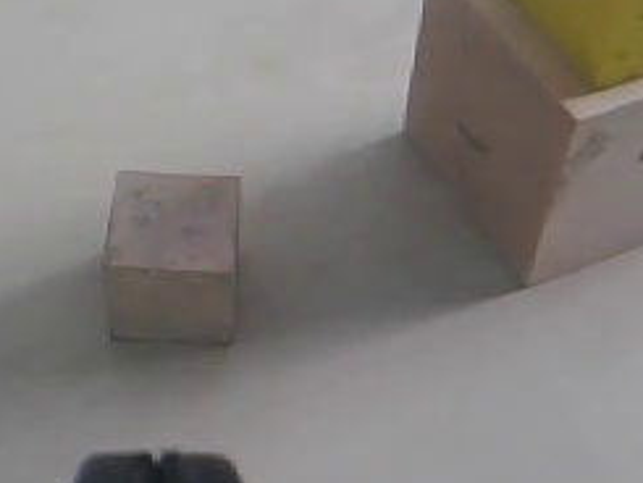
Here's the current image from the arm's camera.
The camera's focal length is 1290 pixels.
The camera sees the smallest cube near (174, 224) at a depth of 39 centimetres.
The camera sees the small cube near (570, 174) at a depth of 38 centimetres.
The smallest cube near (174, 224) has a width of 4 centimetres.
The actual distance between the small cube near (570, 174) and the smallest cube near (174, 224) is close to 12 centimetres.
